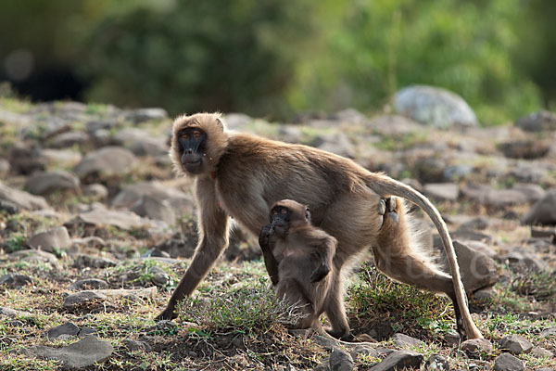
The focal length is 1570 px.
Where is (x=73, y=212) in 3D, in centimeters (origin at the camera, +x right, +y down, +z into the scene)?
(-241, 32, 1847)

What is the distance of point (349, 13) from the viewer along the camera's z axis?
50844mm

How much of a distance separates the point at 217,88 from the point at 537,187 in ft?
103

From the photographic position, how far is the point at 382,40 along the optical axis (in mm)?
43062

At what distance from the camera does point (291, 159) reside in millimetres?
11359

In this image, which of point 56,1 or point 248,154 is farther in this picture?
point 56,1

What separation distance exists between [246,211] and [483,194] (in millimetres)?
9664

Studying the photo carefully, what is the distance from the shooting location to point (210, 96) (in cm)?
5150

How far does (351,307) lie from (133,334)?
7.70ft

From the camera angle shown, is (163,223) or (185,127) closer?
(185,127)

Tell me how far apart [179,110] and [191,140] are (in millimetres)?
38371

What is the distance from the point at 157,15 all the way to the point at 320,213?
38699 mm

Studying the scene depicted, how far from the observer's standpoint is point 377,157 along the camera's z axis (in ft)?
73.6

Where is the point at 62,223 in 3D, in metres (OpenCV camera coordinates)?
(-2.28, 0.41, 16.53)

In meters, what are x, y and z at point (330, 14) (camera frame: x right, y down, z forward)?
(2.10, -6.85, 62.69)

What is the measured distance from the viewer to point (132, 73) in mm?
48625

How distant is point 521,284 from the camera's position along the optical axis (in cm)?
1379

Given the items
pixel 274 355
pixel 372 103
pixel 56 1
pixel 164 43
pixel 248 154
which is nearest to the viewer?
pixel 274 355

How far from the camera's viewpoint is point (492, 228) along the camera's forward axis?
17859 millimetres

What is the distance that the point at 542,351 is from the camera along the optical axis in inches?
410

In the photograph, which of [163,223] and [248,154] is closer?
[248,154]

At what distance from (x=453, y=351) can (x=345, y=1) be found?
57638 millimetres

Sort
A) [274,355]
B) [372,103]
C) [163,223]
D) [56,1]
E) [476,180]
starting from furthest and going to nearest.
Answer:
[56,1]
[372,103]
[476,180]
[163,223]
[274,355]
